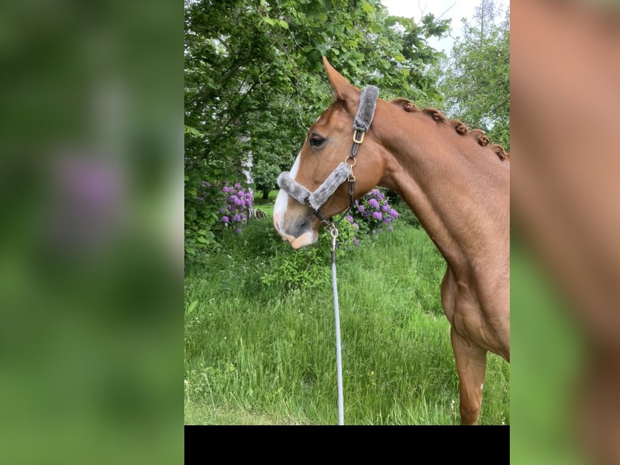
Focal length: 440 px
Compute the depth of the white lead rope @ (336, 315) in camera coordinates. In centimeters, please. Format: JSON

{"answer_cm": 161.2}

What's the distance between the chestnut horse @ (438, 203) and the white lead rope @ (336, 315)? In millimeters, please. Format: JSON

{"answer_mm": 551}

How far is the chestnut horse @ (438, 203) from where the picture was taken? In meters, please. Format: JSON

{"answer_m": 1.493}

